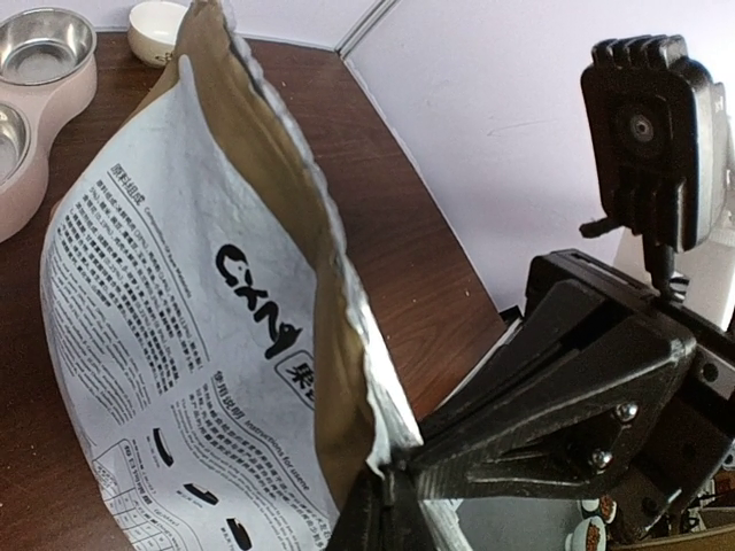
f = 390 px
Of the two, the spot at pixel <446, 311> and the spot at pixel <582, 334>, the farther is the spot at pixel <446, 311>.
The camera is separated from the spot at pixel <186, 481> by 0.151 meters.
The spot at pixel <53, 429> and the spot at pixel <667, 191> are 0.395 meters apart.
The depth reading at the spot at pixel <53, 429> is 0.226 meters.
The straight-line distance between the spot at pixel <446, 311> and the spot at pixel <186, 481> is 0.512 meters.
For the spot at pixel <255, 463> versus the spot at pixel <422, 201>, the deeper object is the spot at pixel <422, 201>.
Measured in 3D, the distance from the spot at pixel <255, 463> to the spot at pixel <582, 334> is 0.128 meters.
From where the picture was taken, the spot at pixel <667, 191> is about 0.077 meters away.
